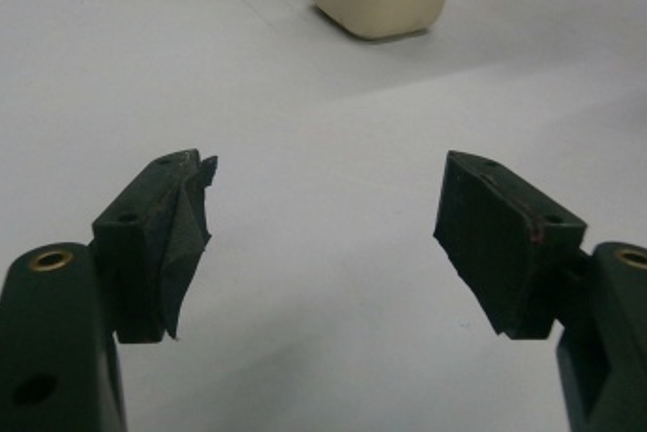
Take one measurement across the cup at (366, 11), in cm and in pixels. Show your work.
Physical span ≈ 8.4 cm
Edge pixels: (323, 11), (441, 11)
Span in the image = 441 − 323 = 118 px
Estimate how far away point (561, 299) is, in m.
0.08
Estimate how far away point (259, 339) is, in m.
0.14
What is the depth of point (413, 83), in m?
0.26
